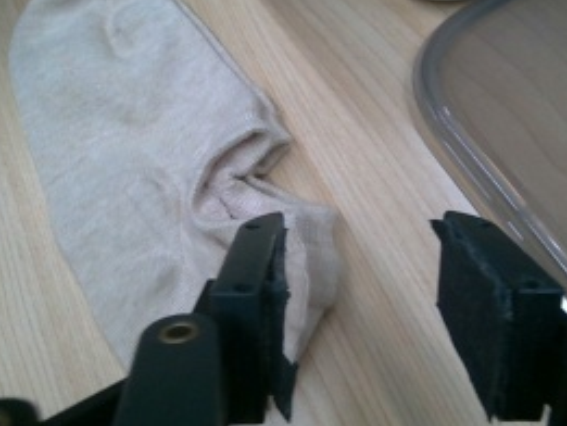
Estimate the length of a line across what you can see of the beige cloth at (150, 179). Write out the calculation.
Real size ~ 8.9 cm
Edge pixels: (56, 227), (275, 117)
Apparent size = sqrt((275 - 56)**2 + (227 - 117)**2) = 245 px
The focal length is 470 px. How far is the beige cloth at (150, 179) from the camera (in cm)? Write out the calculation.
Depth = focal length * real size / apparent size = 470 * 8.9 / 245 = 17.1 cm
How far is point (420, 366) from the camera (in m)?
0.141
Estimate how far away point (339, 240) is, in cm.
15.7
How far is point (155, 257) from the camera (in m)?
0.162
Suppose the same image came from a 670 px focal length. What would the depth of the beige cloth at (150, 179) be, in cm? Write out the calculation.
Depth = focal length * real size / apparent size = 670 * 8.9 / 245 = 24.3 cm
